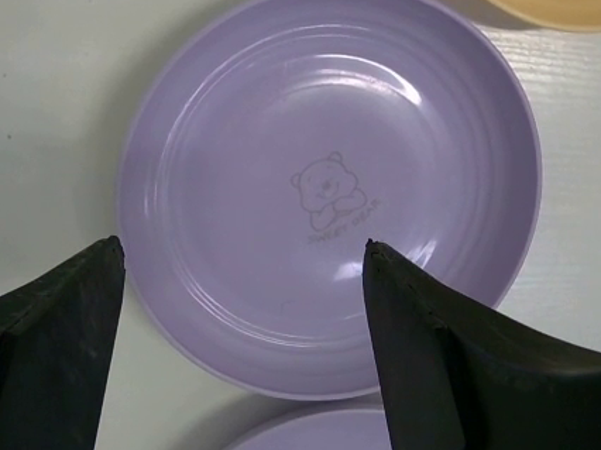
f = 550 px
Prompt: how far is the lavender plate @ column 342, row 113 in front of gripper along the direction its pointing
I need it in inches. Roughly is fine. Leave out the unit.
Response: 4

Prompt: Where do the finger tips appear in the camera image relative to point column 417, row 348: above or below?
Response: above

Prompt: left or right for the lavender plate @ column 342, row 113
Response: right

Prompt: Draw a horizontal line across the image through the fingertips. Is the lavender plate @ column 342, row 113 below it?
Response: no

